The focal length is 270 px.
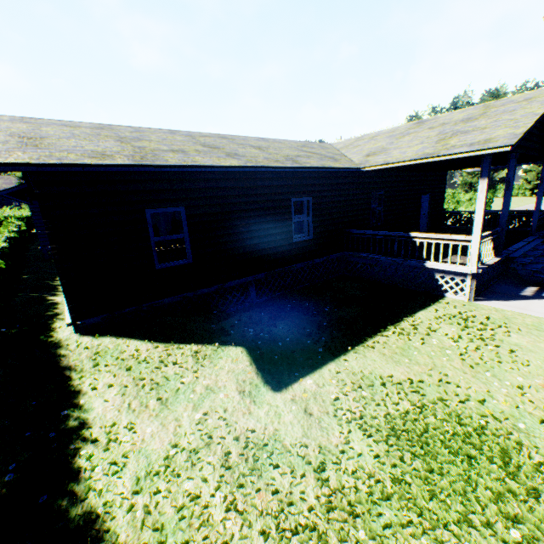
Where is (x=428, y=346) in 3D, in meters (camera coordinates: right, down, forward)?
(3.68, 1.75, 6.39)

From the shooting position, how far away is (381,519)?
10.2ft

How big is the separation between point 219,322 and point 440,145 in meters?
8.73

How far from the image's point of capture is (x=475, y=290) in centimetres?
895

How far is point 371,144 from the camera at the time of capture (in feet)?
42.0

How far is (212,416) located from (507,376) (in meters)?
5.58

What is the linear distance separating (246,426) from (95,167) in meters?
5.48

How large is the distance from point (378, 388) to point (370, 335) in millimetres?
1924

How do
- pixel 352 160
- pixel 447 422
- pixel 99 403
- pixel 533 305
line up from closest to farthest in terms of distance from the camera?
pixel 447 422 < pixel 99 403 < pixel 533 305 < pixel 352 160

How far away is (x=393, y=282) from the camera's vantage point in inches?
420

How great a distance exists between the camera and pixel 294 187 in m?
9.89

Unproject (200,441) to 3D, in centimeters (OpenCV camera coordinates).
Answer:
(-110, 259, 416)

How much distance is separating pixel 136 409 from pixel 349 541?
369 centimetres

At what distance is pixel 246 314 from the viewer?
306 inches

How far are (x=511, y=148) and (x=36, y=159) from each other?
411 inches

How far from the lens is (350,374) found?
218 inches

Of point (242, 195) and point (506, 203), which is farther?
point (506, 203)

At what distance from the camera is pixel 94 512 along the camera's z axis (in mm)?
3266

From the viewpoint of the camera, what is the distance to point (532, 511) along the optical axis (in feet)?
9.93

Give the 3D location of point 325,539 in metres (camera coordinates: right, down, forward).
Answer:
(0.57, 2.85, 2.90)

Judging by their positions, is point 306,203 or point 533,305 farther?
point 306,203

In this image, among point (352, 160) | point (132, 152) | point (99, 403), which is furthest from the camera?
point (352, 160)

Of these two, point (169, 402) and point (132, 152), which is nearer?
point (169, 402)
